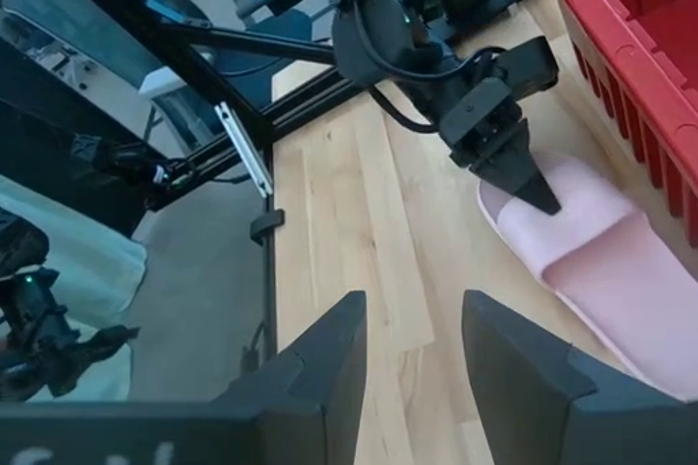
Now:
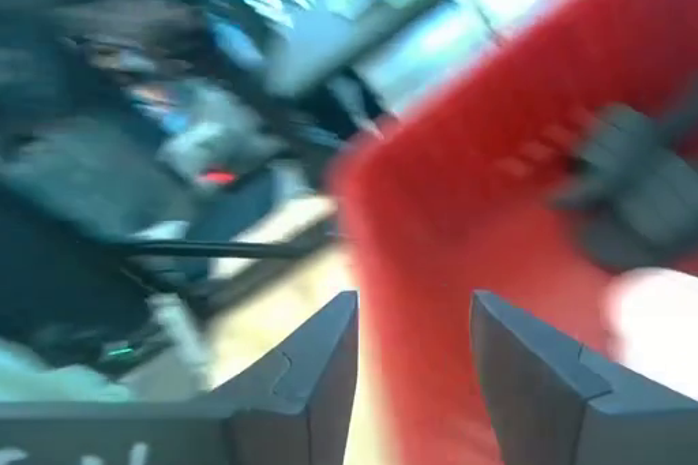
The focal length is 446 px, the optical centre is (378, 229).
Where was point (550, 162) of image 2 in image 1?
out of view
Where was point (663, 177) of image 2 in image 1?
out of view
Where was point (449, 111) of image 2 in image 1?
out of view
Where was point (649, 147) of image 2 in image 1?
out of view
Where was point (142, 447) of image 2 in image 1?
on the gripper
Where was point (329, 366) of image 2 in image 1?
on the gripper
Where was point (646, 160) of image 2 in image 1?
out of view
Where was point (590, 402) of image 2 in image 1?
on the gripper
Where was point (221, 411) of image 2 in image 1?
on the gripper
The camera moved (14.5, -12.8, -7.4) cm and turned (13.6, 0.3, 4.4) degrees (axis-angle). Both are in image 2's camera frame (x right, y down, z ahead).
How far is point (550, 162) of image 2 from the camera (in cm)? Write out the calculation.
Match in image 1: out of view, so can't triangulate
Depth by eye: about 54.6 cm
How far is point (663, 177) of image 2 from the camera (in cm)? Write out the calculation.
Match in image 1: out of view, so can't triangulate
Depth by eye: about 40.6 cm
